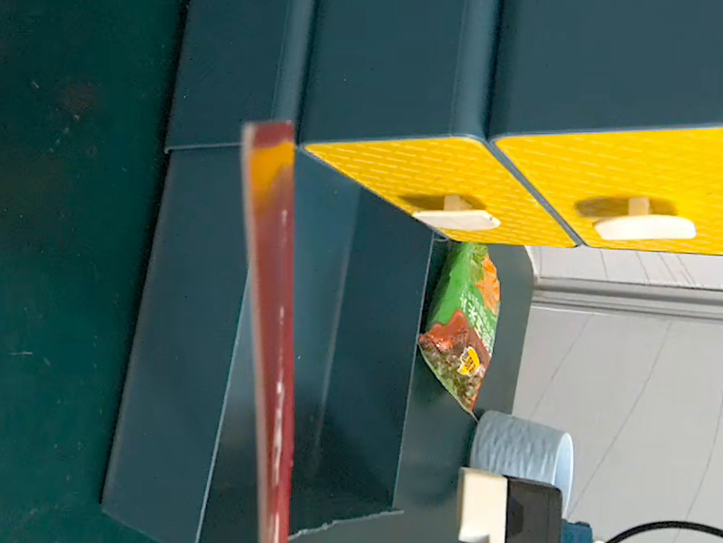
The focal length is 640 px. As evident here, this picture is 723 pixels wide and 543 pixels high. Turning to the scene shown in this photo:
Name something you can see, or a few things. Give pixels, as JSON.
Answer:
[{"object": "gripped red postcard", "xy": [275, 347]}]

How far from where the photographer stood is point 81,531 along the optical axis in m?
0.255

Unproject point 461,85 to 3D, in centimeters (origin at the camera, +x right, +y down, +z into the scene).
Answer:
(3.2, -5.9, 22.1)

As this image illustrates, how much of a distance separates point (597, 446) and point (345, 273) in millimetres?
565

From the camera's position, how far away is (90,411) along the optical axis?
25.4 cm

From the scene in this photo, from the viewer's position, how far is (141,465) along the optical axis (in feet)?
0.840

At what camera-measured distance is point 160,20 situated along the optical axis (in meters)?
0.272

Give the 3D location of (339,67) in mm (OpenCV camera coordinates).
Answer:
(-10, -74, 248)

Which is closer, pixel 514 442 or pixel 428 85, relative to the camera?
pixel 428 85

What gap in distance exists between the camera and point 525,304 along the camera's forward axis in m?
0.897

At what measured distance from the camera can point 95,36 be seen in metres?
0.242

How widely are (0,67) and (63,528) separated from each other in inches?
6.70

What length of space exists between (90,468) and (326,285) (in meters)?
0.186

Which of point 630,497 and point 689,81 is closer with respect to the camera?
point 689,81

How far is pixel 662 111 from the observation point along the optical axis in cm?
19.5

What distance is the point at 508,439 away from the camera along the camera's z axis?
706 mm

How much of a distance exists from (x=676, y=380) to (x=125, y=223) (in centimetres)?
77.3

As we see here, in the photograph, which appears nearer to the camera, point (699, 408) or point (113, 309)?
point (113, 309)
